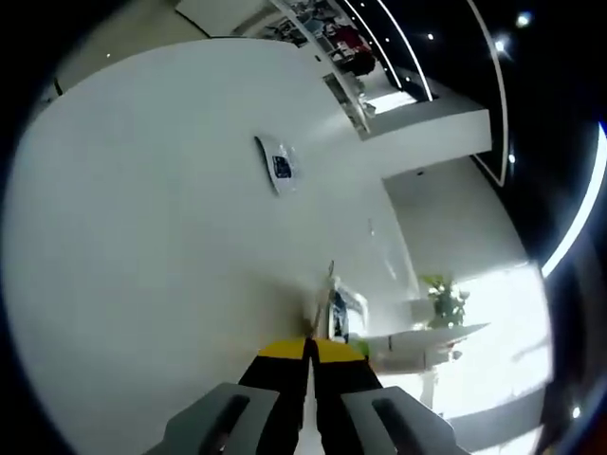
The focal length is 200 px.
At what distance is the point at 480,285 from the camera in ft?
6.039

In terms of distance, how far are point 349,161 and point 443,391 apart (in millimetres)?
2576

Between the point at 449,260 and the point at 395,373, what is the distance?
261.2 cm

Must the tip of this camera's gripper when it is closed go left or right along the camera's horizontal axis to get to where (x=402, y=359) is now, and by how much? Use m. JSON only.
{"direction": "right", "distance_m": 0.124}

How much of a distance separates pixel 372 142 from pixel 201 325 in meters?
2.686

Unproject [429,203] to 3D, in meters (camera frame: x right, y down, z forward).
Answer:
(1.805, -0.687, 2.687)

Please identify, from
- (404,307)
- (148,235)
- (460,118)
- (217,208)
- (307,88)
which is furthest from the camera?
(460,118)

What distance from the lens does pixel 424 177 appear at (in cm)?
288.1

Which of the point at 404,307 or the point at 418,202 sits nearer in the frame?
the point at 404,307

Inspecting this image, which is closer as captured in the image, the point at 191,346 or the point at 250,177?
the point at 191,346

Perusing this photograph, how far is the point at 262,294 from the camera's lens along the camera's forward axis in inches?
5.00

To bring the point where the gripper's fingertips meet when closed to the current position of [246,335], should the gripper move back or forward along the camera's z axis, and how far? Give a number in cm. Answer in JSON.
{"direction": "back", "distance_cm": 1.8}

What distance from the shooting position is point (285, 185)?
182mm

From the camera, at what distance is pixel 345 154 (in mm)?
434

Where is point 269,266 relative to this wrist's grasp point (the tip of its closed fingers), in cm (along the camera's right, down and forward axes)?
(-2.8, -3.7, 1.5)

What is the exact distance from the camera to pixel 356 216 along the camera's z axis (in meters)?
0.356

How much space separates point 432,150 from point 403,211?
1087 millimetres

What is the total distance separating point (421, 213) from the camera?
2694mm

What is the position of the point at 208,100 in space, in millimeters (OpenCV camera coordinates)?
(-85, -119, 113)

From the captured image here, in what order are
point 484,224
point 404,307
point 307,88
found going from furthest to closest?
1. point 484,224
2. point 404,307
3. point 307,88

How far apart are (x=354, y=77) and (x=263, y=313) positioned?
11.793 ft

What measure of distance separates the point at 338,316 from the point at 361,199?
0.307 meters

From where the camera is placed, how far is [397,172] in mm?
2536

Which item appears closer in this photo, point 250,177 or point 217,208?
point 217,208

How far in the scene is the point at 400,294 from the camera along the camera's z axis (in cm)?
65.0

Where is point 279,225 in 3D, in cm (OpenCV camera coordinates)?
(-2.7, -1.8, 16.1)

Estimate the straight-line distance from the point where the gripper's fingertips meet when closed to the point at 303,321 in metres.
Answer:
0.034
